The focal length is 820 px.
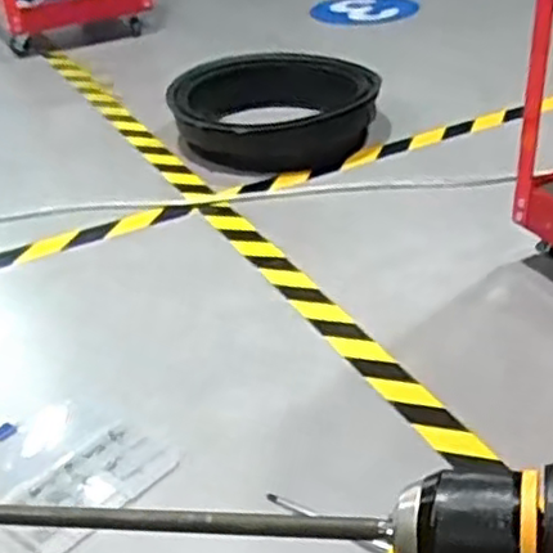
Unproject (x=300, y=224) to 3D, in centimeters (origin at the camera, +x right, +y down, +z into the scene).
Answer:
(3.8, -7.4, 125.8)

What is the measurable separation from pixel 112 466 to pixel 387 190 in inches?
26.62

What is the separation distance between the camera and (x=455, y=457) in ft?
2.712

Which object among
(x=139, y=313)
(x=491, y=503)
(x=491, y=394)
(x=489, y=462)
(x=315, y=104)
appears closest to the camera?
(x=491, y=503)

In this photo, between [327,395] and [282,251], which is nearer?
[327,395]

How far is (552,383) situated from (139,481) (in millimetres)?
481

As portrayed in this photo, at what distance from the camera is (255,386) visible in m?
0.968

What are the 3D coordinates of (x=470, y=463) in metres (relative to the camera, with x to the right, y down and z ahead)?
(0.202, 0.194, 0.822)

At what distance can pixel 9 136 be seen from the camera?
165.4 cm

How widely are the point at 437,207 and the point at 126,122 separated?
0.696m

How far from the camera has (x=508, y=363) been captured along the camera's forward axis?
0.961 metres

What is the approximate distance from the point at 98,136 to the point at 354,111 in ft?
1.684

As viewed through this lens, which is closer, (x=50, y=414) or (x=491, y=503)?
(x=491, y=503)

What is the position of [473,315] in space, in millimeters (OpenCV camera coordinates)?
(249, 49, 1018)

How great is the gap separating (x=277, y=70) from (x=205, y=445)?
3.172 feet

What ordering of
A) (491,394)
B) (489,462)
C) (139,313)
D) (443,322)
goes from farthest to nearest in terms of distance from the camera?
1. (139,313)
2. (443,322)
3. (491,394)
4. (489,462)

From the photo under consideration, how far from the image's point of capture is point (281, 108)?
166.1 centimetres

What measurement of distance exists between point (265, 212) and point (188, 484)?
22.55 inches

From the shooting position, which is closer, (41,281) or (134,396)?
(134,396)

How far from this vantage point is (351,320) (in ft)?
3.457

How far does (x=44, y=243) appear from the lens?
1.302 metres

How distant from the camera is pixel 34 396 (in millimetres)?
1002

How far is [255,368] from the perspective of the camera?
3.289 ft
